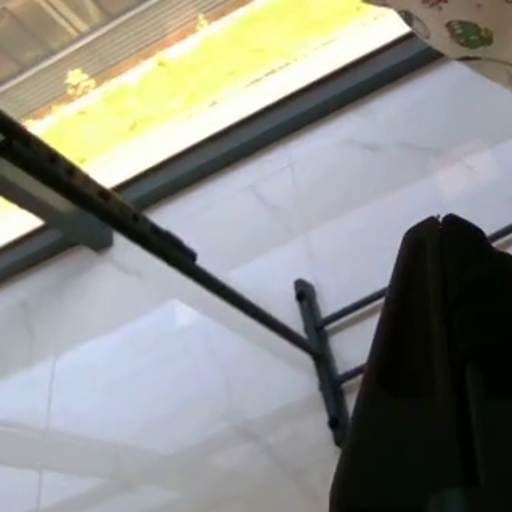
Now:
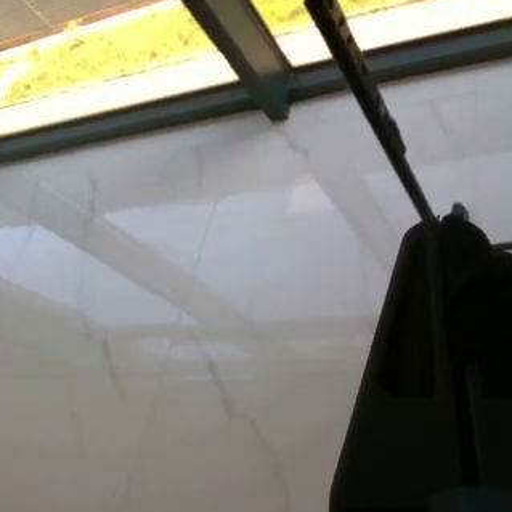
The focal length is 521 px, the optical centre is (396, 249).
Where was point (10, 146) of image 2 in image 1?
out of view
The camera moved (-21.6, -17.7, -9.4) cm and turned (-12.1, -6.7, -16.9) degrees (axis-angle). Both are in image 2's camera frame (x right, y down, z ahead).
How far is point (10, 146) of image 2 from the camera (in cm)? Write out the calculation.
Match in image 1: out of view, so can't triangulate
Estimated depth ≈ 177.9 cm
